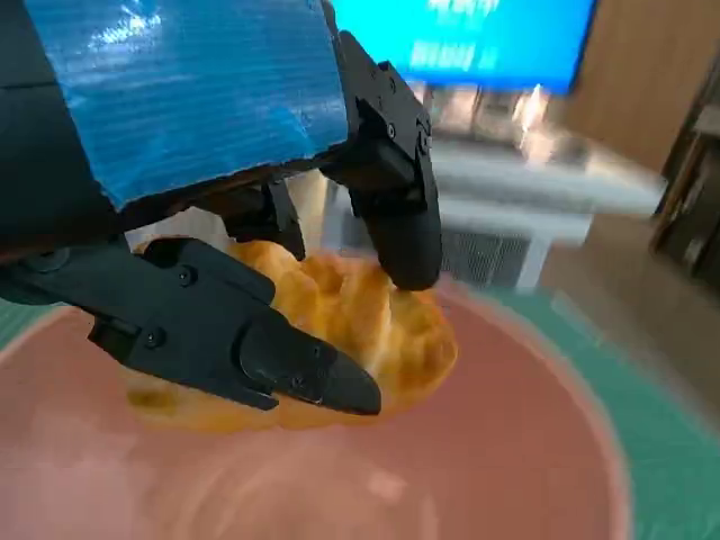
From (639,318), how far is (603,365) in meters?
1.898

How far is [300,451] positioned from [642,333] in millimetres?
2001

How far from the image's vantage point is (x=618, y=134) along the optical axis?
287.9cm

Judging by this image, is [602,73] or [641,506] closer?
[641,506]

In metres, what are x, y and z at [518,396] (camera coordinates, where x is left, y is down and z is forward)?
(-0.072, 0.056, 0.199)

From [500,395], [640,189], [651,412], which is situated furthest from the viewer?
[640,189]

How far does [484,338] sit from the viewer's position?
0.216 meters

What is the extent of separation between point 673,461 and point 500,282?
37.94 inches

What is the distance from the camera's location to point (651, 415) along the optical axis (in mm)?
309

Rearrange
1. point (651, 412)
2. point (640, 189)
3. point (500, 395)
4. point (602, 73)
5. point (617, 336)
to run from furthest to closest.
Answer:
1. point (602, 73)
2. point (617, 336)
3. point (640, 189)
4. point (651, 412)
5. point (500, 395)

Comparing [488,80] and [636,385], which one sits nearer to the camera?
[636,385]

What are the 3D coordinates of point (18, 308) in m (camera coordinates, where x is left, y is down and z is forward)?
(0.242, 0.026, 0.311)

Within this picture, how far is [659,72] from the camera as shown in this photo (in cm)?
270.3

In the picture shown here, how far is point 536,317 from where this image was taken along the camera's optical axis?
1.366ft

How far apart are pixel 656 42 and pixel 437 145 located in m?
2.726

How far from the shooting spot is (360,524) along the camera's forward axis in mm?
201

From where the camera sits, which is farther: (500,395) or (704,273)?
(704,273)

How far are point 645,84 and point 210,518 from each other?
11.246 feet

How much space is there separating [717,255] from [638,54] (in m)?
1.393

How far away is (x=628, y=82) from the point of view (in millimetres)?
2808

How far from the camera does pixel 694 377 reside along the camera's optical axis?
62.16 inches

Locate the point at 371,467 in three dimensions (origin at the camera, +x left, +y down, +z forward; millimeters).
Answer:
(-7, 101, 228)

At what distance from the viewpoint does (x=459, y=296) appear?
0.227 meters
